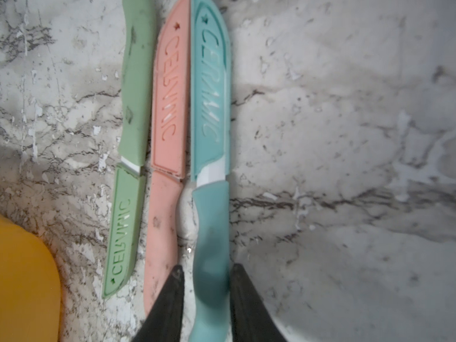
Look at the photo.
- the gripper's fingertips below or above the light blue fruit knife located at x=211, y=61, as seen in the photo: Below
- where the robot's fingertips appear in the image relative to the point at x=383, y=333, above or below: Above
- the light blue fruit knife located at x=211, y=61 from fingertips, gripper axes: Right by 4 mm, up by 87 mm, forward by 42 mm
